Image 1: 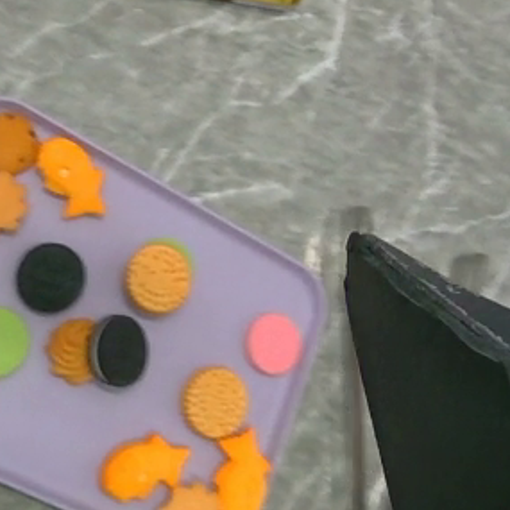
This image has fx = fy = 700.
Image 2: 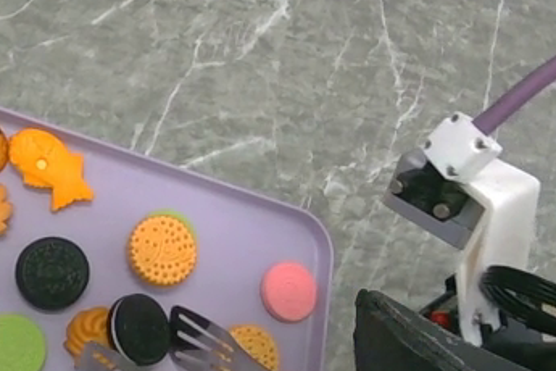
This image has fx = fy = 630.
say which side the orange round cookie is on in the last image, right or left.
Left
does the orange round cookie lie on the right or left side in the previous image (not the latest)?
Left
